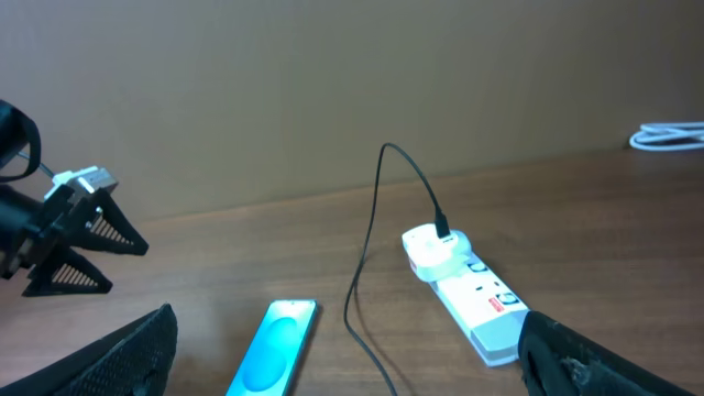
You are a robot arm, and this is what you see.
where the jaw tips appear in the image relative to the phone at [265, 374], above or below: Above.
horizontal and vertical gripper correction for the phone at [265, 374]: Left 4 inches, down 10 inches.
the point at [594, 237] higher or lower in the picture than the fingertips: Higher.
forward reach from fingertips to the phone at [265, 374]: 8 inches.
